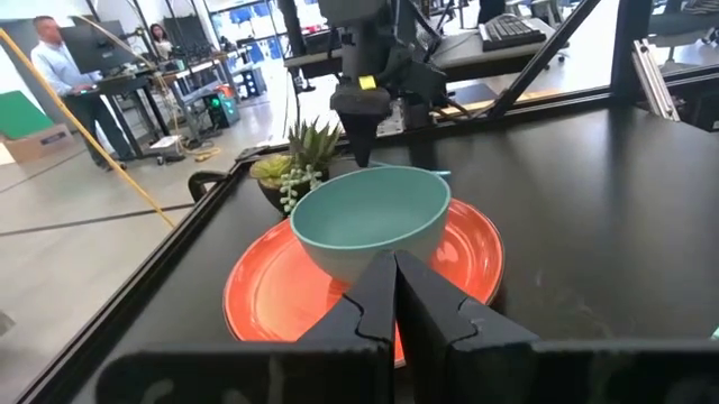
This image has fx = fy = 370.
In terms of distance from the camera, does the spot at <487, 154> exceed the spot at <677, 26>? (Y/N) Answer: N.
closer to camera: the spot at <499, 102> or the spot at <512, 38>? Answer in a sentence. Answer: The spot at <499, 102> is nearer.
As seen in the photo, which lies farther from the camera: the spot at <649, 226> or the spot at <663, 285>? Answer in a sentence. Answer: I think the spot at <649, 226>.
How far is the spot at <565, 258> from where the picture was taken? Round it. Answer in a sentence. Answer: The spot at <565, 258> sits about 13 inches away.
